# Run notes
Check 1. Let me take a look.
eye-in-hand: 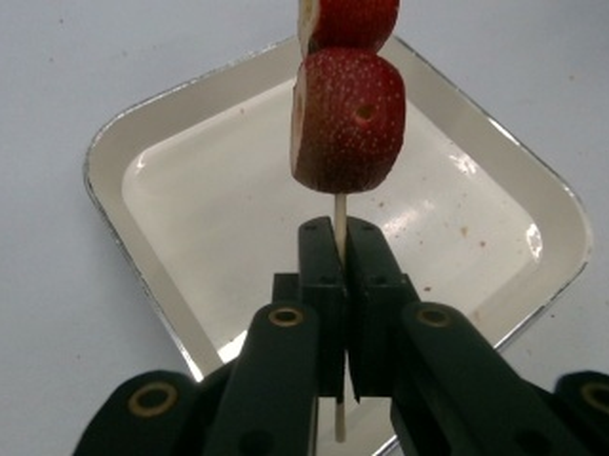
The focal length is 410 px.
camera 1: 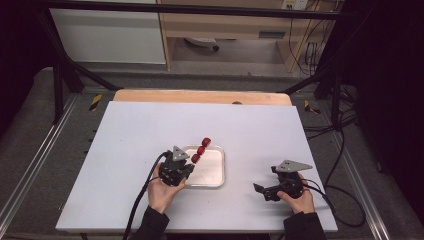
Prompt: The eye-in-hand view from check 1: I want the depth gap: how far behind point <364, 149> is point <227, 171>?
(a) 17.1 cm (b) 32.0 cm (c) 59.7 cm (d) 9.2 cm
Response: d

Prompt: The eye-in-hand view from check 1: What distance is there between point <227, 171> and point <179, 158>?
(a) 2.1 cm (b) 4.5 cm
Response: a

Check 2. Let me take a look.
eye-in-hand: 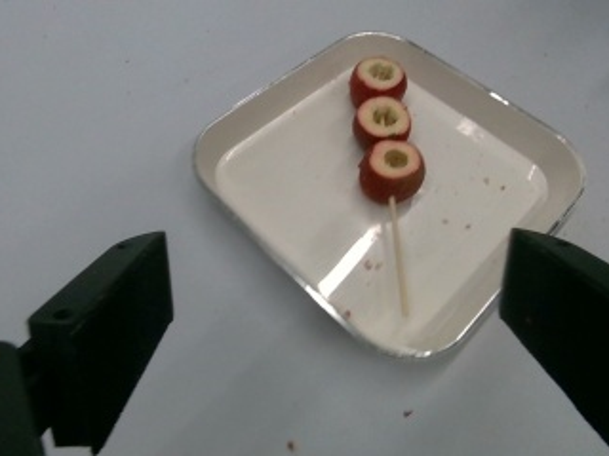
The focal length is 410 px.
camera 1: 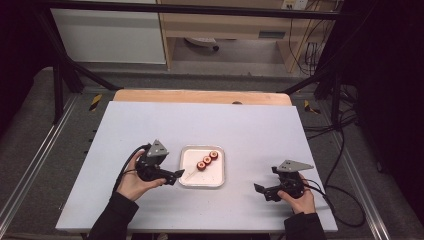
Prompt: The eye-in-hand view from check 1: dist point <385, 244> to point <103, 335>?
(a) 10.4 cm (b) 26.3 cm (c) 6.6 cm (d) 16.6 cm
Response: a

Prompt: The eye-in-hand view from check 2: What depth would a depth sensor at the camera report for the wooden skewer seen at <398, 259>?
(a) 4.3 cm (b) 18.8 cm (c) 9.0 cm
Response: b

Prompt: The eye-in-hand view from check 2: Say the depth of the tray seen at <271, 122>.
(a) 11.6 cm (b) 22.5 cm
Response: b

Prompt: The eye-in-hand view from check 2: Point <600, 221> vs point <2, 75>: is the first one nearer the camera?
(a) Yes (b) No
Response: a

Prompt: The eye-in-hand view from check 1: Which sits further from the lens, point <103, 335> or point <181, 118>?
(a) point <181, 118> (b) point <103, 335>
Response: a

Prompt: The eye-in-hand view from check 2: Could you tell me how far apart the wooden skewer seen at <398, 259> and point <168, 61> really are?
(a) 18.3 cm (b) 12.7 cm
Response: a

